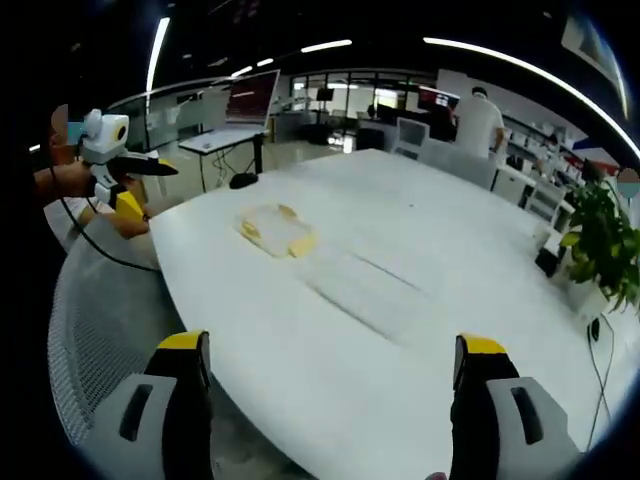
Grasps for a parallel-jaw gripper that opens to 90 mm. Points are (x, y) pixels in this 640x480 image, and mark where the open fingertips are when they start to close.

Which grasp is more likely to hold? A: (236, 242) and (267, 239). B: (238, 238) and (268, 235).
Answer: B

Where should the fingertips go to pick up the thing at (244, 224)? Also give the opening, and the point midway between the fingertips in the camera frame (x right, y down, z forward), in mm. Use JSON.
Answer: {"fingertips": [[239, 229], [266, 242]], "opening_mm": 81, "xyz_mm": [-150, -15, 395]}

